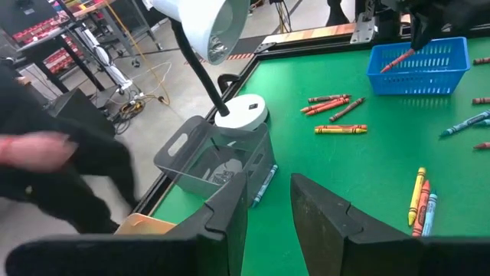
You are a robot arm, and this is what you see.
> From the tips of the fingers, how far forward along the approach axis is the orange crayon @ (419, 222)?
Around 155 mm to go.
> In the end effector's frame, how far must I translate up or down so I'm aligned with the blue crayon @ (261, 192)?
The up/down offset of the blue crayon @ (261, 192) from the tool axis, in the gripper's own frame, is 171 mm down.
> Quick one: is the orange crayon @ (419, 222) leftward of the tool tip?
no
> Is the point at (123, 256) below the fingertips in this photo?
Yes.
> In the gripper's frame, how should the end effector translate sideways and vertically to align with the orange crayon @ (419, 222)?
The gripper should go 202 mm to the right and 144 mm down.
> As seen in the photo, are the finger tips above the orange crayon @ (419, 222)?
Yes.
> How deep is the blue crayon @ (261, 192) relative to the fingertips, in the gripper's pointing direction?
About 268 mm.
